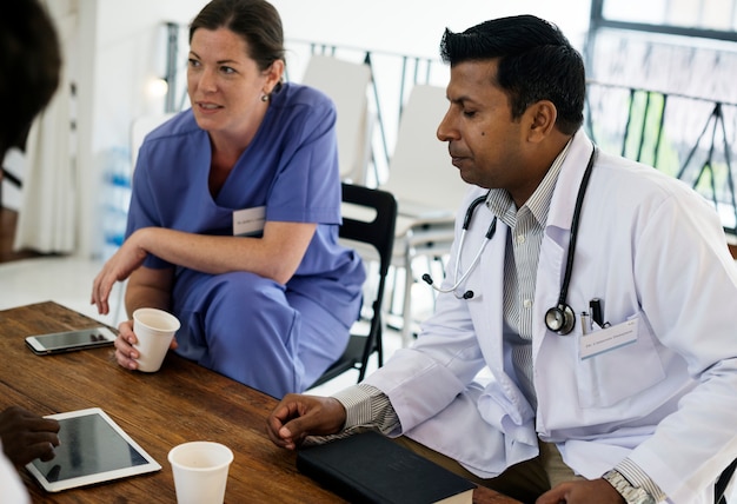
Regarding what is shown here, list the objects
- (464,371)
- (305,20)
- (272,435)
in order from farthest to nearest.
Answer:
(305,20)
(464,371)
(272,435)

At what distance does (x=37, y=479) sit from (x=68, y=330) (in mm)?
633

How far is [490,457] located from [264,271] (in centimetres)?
67

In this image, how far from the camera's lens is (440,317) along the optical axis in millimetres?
1767

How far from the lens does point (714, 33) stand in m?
6.22

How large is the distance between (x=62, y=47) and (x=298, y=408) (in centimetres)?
79

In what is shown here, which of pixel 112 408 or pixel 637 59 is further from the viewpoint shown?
pixel 637 59

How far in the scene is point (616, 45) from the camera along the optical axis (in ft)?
21.5

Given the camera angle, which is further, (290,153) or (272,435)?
(290,153)

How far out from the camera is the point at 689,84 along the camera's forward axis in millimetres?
6340

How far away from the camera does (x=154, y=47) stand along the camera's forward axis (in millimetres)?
4539

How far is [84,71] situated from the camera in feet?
14.0

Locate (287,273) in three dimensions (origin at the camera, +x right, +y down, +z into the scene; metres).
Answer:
(-0.18, 0.05, 2.07)

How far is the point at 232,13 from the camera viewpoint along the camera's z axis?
203 centimetres

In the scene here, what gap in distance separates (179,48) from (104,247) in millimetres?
1042

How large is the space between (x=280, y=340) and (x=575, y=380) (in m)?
0.71

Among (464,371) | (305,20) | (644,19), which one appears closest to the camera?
(464,371)

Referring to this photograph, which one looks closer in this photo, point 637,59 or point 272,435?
point 272,435

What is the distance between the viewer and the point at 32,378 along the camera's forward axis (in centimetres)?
156

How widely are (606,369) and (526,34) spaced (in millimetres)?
548

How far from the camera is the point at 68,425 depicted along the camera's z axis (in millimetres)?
1383

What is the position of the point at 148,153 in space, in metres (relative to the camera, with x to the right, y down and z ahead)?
(-0.50, -0.22, 2.14)

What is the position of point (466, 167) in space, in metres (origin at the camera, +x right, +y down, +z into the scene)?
(0.17, -0.14, 1.60)
